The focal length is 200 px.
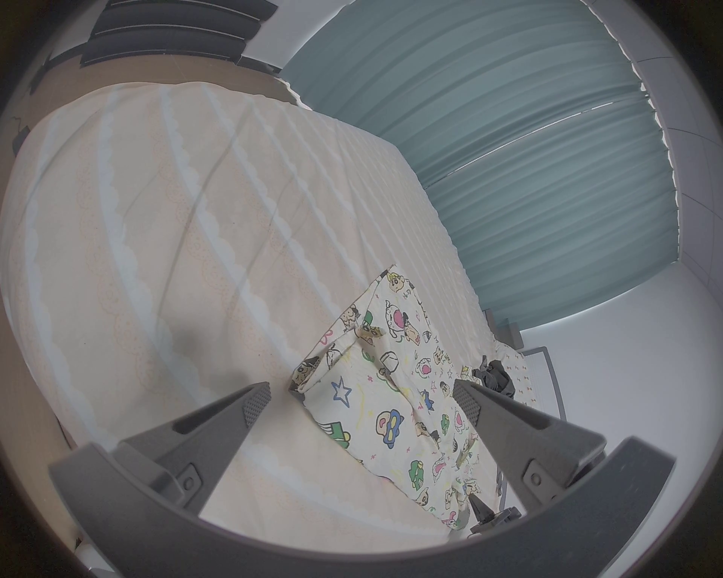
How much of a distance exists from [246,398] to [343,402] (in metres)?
0.105

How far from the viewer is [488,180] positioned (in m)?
1.114

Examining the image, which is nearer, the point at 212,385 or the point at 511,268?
the point at 212,385

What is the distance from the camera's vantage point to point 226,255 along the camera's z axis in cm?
14.5

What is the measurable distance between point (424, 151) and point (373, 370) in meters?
1.514

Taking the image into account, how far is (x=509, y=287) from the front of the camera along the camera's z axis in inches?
57.83

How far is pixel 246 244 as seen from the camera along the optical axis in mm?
164

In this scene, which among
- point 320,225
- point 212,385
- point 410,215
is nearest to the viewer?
point 212,385

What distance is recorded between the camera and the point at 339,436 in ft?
0.488

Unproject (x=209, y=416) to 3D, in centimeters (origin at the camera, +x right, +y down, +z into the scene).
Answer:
(-5.2, 4.3, 4.9)

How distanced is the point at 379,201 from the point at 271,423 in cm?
47.9

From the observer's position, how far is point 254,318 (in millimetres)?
149

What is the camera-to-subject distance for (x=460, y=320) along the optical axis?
0.694 metres

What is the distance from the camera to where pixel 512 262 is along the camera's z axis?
134.5 cm

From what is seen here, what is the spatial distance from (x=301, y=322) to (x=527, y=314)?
2180 mm

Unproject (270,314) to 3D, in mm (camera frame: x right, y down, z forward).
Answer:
(-79, 23, 162)

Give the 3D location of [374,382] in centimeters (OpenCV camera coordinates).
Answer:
(1.5, 10.0, 19.7)

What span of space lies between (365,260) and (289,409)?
238 millimetres

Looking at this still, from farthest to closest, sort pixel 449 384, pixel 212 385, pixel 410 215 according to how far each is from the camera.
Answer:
1. pixel 410 215
2. pixel 449 384
3. pixel 212 385

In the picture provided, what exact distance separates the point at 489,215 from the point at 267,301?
1.599 metres

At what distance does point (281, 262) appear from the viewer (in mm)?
189

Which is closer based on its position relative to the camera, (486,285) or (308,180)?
(308,180)

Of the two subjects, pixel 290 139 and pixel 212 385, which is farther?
pixel 290 139
